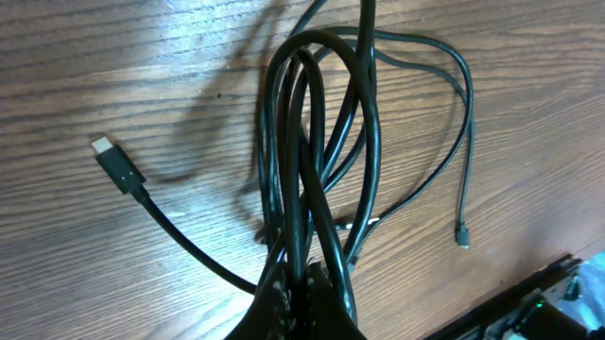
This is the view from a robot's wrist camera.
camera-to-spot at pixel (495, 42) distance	10 inches.
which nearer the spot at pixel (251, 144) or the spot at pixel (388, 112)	The spot at pixel (251, 144).
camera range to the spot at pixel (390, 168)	10 inches.
